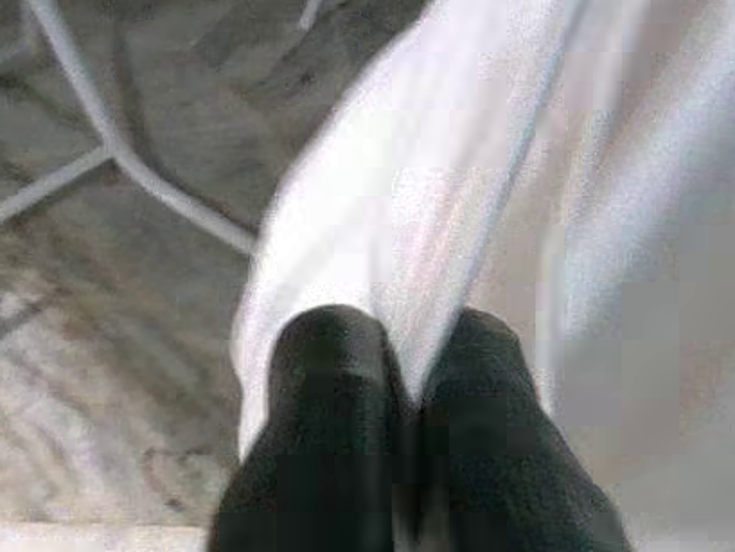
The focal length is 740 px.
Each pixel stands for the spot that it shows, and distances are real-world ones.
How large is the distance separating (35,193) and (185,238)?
0.653 ft

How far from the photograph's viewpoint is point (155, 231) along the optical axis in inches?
36.19

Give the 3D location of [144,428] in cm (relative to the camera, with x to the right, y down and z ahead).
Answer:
(-24.7, 16.9, 77.9)

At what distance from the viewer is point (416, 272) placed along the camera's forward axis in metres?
0.08

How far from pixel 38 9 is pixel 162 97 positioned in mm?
347

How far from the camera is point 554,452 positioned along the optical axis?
0.215ft

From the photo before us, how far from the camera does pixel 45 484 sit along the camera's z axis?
0.73 meters

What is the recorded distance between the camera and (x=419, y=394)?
7.5cm

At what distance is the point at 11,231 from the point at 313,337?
93.5 cm

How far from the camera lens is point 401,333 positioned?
81 mm

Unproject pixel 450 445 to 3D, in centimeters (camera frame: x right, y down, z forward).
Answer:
(0.8, 1.6, 6.6)

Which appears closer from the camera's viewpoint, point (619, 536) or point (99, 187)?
point (619, 536)

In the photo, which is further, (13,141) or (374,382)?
(13,141)

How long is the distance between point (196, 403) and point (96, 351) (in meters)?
0.14

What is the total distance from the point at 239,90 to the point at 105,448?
567 millimetres

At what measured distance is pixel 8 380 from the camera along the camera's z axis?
792 millimetres

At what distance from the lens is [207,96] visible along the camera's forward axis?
1.07 metres

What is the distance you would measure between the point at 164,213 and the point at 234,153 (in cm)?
13.9

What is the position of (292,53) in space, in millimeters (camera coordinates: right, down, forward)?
(-120, -348, 1144)

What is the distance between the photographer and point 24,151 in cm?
96.3
